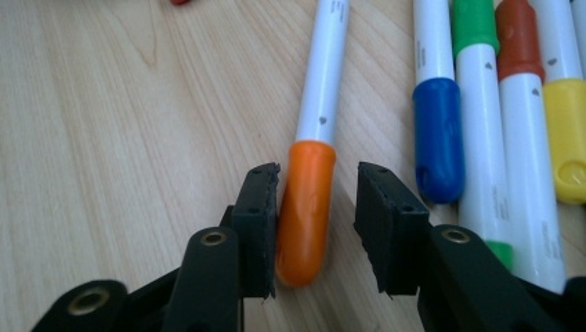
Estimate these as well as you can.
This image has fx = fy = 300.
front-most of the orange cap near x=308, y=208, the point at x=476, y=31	the orange cap near x=308, y=208
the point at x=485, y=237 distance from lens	9.5 cm
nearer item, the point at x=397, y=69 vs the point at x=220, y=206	the point at x=220, y=206
